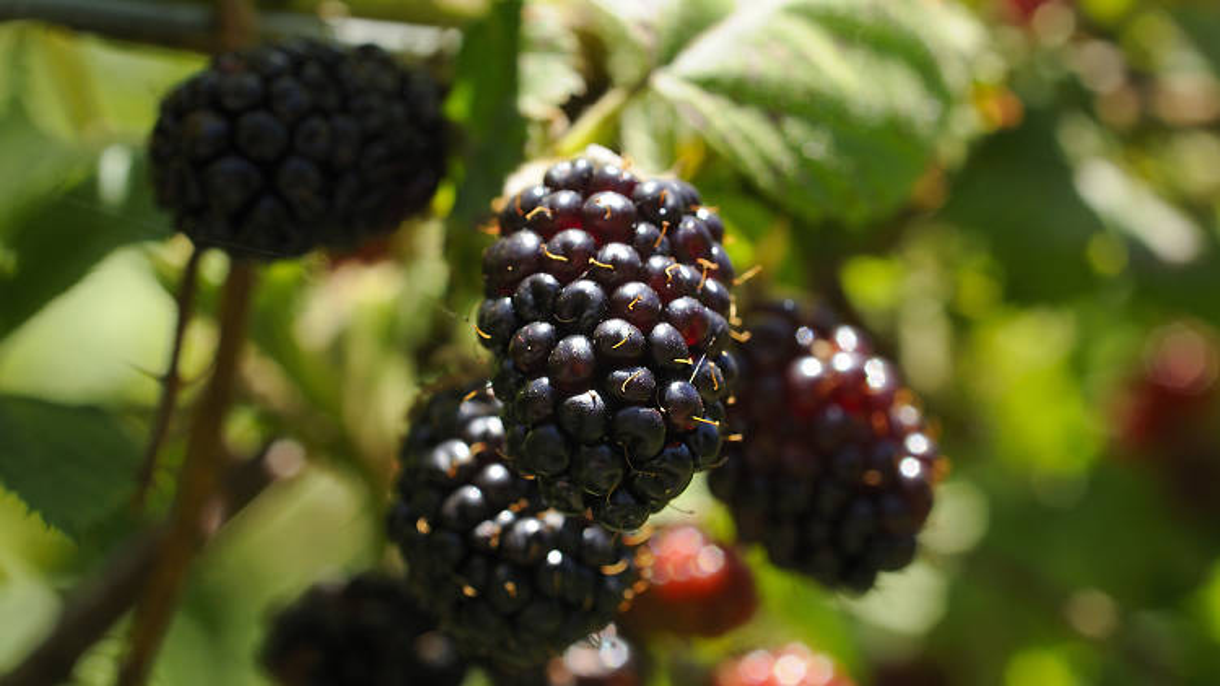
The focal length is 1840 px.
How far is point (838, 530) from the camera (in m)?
0.151
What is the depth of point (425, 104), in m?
0.152
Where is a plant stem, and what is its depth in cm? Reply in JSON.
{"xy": [168, 379], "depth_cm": 15.4}
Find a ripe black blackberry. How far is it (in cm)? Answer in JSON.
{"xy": [609, 337], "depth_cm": 12.5}
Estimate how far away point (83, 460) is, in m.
0.151
